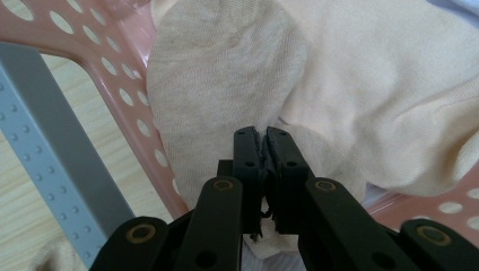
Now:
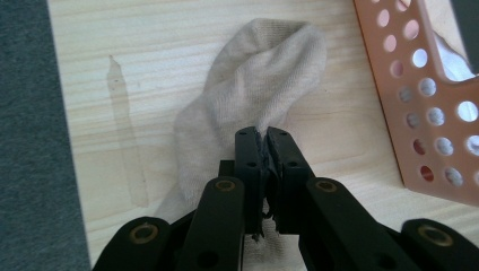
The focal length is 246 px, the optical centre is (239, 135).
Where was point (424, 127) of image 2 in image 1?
hidden
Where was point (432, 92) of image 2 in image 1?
hidden
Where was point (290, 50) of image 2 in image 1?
moved
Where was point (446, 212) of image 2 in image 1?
out of view
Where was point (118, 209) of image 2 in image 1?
out of view
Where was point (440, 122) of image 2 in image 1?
hidden
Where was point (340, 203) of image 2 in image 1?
on the gripper
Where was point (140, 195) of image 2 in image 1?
out of view
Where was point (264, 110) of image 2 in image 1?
moved
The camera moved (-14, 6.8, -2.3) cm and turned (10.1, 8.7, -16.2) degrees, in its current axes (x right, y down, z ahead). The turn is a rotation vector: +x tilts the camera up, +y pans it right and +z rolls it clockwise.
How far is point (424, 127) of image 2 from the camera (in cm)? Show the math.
Same point in image 1: hidden, so can't triangulate
Depth by eye ≈ 12.8 cm
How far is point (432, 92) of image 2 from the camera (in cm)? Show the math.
Same point in image 1: hidden, so can't triangulate
Depth by eye ≈ 11.8 cm
